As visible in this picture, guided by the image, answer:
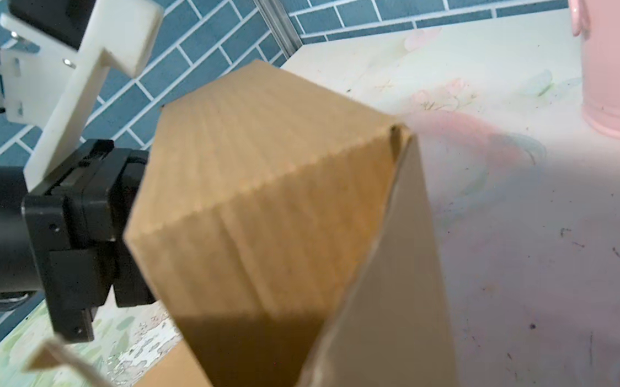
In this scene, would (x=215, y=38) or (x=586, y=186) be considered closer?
(x=586, y=186)

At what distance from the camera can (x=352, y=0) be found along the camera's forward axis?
0.632 metres

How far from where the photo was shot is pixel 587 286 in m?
0.190

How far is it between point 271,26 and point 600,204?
2.325ft

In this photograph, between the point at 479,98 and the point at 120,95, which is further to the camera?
the point at 120,95

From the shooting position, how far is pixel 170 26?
0.710 meters

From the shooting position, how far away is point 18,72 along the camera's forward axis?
0.578 ft

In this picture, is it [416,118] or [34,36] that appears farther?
[416,118]

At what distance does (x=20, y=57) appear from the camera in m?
0.174

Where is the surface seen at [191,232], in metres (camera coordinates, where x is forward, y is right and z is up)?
(0.065, -0.020, -0.007)

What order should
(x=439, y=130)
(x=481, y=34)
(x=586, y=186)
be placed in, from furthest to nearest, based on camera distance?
(x=481, y=34) → (x=439, y=130) → (x=586, y=186)

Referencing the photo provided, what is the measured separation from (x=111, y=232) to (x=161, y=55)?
2.048 ft

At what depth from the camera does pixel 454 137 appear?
340 millimetres

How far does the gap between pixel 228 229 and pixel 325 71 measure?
595 millimetres

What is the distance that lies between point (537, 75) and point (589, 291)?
21.8 centimetres

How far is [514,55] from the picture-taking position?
378 millimetres

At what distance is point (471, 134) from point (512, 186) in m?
0.077

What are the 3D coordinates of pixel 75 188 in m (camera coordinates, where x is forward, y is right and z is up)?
(0.160, -0.094, 0.000)

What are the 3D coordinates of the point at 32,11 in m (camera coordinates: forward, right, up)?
(0.159, -0.103, 0.062)

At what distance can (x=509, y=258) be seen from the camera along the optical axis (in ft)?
0.742

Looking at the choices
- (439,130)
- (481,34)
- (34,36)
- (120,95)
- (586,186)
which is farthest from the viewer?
(120,95)

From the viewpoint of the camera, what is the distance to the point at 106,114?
67.5 cm

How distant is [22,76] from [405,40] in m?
0.471
